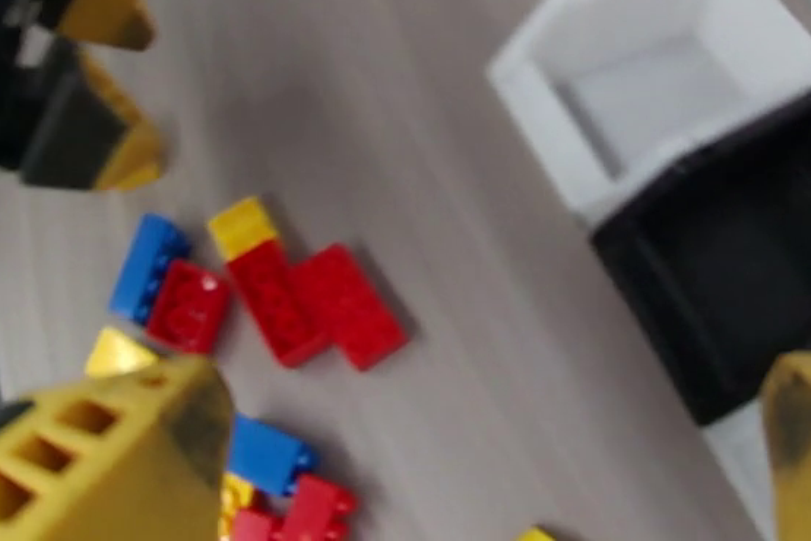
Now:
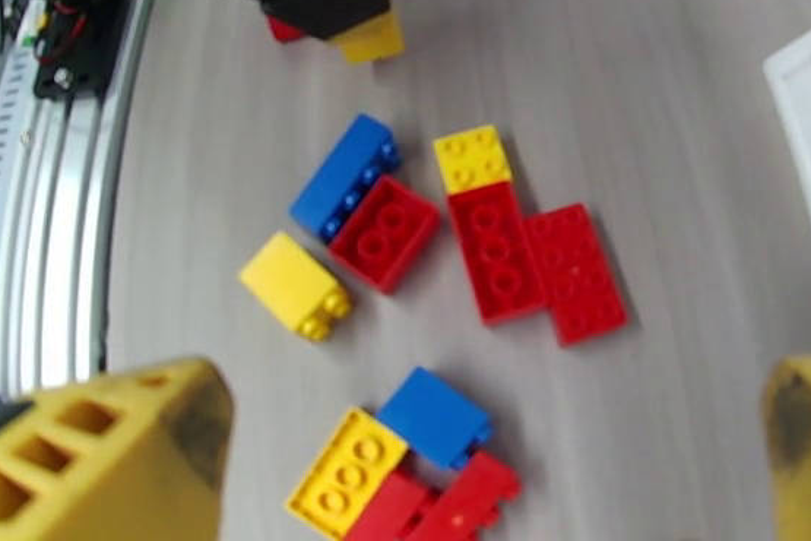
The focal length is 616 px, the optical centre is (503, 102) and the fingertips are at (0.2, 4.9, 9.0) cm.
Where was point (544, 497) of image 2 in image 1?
[387, 508]
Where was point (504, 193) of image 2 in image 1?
[272, 250]
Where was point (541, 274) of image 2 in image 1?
[317, 310]
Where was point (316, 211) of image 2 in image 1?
[128, 302]
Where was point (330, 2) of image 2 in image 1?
[69, 146]
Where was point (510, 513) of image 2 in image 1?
[361, 526]
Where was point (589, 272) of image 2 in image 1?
[357, 299]
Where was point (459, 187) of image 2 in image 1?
[235, 254]
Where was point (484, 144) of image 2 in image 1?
[249, 212]
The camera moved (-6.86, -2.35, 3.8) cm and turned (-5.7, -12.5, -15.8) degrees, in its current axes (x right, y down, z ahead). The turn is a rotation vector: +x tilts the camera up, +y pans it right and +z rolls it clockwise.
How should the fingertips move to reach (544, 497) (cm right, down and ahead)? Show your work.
Same point in image 1: (387, 508)
Lens distortion: too large to triangulate
Depth ≈ 23.8 cm
Right of the camera ≈ 1.9 cm
Down from the camera ≈ 18.4 cm
Offset = (right, down, depth) − fingertips = (1.9, 18.4, 23.8) − (0.2, 4.9, 9.0) = (1.7, 13.5, 14.8) cm
Would the fingertips close on that exact spot? no
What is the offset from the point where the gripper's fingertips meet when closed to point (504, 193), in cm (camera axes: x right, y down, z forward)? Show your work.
Same point in image 1: (272, 250)
Lens distortion: too large to triangulate
Depth ≈ 29.7 cm
Right of the camera = (x − centre x) × depth / focal length = (504 − 503) × 29.7 / 616 = 0.0 cm
Down from the camera = (y − centre y) × depth / focal length = (193 − 102) × 29.7 / 616 = 4.4 cm
Offset = (right, down, depth) − fingertips = (0.0, 4.4, 29.7) − (0.2, 4.9, 9.0) = (-0.2, -0.5, 20.7) cm
Would the fingertips close on that exact spot? no
